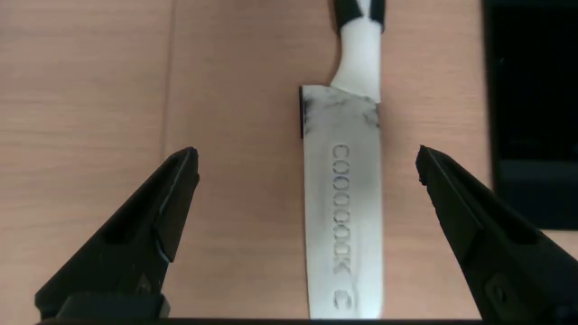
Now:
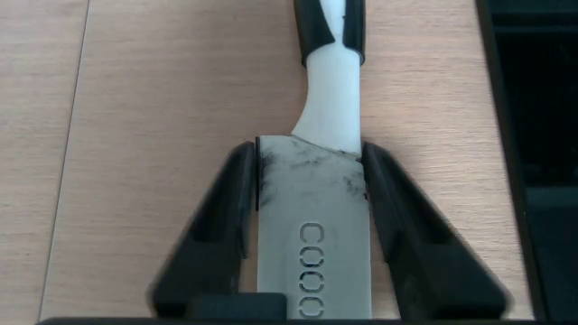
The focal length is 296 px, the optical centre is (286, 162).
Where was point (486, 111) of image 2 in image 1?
[474, 74]
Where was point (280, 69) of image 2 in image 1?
[323, 34]
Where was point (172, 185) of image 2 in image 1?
[245, 115]
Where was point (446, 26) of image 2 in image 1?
[453, 6]
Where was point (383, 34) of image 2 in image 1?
[403, 11]
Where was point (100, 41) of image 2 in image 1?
[189, 7]
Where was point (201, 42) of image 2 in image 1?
[265, 11]
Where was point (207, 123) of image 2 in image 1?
[269, 73]
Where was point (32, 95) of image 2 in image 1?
[141, 46]
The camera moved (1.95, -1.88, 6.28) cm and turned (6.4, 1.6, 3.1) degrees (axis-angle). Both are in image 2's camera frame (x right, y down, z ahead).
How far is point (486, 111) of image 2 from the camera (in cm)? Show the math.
Match in image 1: (474, 74)
Lens distortion: small
Without the rotation = (474, 74) rotated by (-6.4, -1.6, -3.1) degrees = (454, 101)
Shift in x = 454 - 486 = -32 px
Pixels from centre = 454 - 286 = 168 px
Depth = (focal length * move right - pixels from centre * move ahead) / shift = (296 * 1.95 - 168 * 6.28) / (-32) = (577.2 - 1055.04) / (-32) = -477.84 / (-32) = 14.9 cm
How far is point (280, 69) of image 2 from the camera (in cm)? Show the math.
Match in image 1: (323, 34)
Lens distortion: small
Without the rotation = (323, 34) rotated by (-6.4, -1.6, -3.1) degrees = (308, 70)
Shift in x = 308 - 280 = 28 px
Pixels from centre = 308 - 286 = 22 px
Depth = (focal length * move right - pixels from centre * move ahead) / shift = (296 * 1.95 - 22 * 6.28) / 28 = (577.2 - 138.16) / 28 = 439.04 / 28 = 15.7 cm
